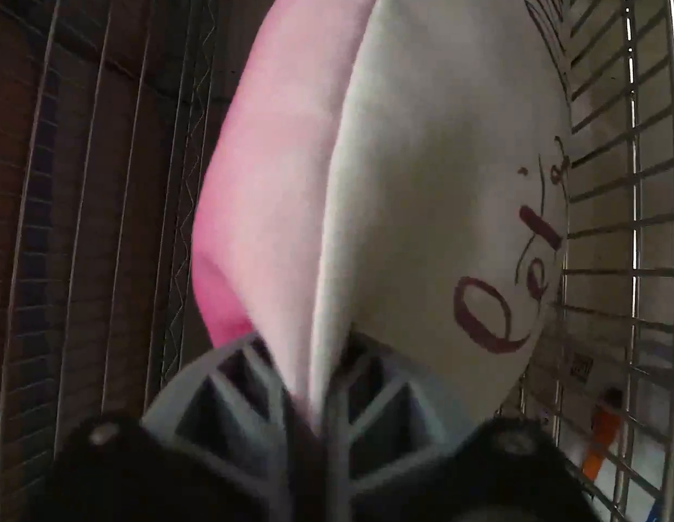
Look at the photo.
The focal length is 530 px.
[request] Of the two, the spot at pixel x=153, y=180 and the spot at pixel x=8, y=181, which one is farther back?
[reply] spot at pixel x=153, y=180
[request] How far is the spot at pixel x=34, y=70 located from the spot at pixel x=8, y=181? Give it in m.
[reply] 0.084
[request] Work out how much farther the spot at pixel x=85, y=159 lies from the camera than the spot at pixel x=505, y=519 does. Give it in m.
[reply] 0.365
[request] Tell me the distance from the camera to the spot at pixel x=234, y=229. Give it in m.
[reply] 0.115
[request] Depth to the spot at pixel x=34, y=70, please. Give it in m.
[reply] 0.349
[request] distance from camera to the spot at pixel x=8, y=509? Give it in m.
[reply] 0.369
